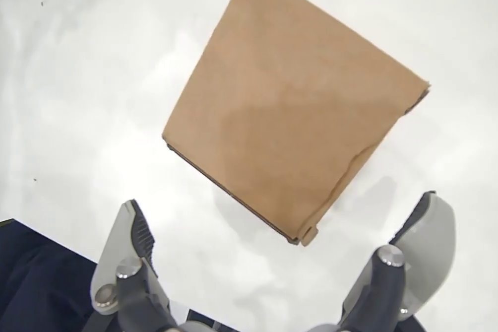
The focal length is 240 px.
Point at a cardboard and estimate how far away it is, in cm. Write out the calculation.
Location: (287, 101)
Edge pixels: (225, 190), (342, 24)
Size in the image = √((342 - 225)² + (190 - 24)²) = 203 px
True size ≈ 8.3 cm
Distance = focal length × true size / size in the image = 240 × 8.3 / 203 = 9.8 cm
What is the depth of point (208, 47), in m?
0.097
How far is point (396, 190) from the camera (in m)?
0.169
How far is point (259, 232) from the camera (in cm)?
20.4
